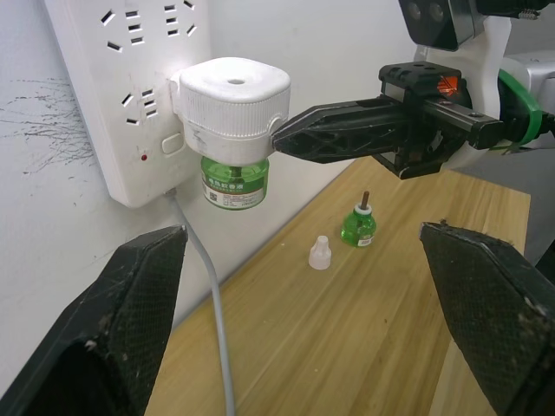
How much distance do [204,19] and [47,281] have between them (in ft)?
0.655

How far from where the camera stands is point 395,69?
0.640 feet

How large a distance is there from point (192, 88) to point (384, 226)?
37.9cm

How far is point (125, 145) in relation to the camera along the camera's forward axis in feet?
0.670

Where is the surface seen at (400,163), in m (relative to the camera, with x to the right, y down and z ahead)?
(0.074, -0.026, 0.203)

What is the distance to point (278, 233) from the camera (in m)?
0.469

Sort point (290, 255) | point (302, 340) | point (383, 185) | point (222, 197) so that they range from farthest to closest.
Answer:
point (383, 185) → point (290, 255) → point (302, 340) → point (222, 197)

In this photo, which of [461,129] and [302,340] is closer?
[461,129]

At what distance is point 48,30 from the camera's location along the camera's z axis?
0.570 feet

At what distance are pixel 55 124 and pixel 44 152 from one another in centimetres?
1.7

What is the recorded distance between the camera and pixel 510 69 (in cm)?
19.8

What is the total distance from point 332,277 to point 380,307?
0.063m

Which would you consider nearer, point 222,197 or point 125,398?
point 125,398

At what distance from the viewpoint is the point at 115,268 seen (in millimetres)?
72

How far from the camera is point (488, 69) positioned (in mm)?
178

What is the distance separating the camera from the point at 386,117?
7.22 inches

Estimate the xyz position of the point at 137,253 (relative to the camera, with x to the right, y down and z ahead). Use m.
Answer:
(-0.030, 0.010, 0.075)

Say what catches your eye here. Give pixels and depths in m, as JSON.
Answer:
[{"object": "spare green bottle", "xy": [358, 224], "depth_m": 0.437}, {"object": "white cap", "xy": [321, 254], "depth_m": 0.407}]
